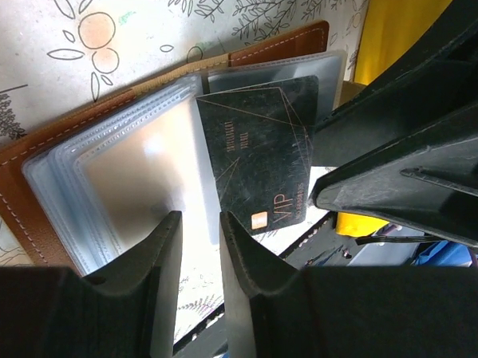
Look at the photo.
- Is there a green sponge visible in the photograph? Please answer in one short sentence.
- No, there is no green sponge visible in the photograph.
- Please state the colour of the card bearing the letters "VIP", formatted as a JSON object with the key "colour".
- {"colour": "black"}
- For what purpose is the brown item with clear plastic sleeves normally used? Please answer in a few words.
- Storing and carrying cards.
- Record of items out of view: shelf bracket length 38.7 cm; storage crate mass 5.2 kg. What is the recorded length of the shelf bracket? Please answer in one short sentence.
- The recorded length of the shelf bracket is 38.7 cm.
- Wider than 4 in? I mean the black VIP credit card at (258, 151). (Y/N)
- N
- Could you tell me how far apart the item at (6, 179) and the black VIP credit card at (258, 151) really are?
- about 3.8 in
